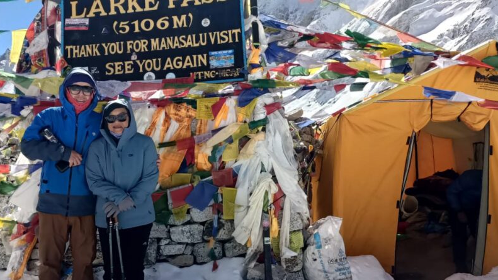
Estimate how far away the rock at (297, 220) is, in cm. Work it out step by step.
Endpoints: (296, 212), (296, 230)
Real size ≈ 19.0 cm
Apparent size = 230 - 212 = 18 px
Focal length ≈ 400 px
Distance from the camera = focal length · real size / apparent size = 400 · 19.0 / 18 = 422.2 cm
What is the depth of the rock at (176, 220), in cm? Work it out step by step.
Endpoints: (168, 220), (190, 219)
Real size ≈ 24.3 cm
Apparent size = √((190 - 168)² + (220 - 219)²) = 22 px
Distance from the camera = focal length · real size / apparent size = 400 · 24.3 / 22 = 441.8 cm
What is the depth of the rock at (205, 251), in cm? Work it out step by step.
Endpoints: (192, 252), (223, 252)
Real size ≈ 33.1 cm
Apparent size = 223 - 192 = 31 px
Distance from the camera = focal length · real size / apparent size = 400 · 33.1 / 31 = 427.1 cm
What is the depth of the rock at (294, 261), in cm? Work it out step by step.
Endpoints: (284, 262), (303, 262)
Real size ≈ 20.2 cm
Apparent size = 303 - 284 = 19 px
Distance from the camera = focal length · real size / apparent size = 400 · 20.2 / 19 = 425.3 cm
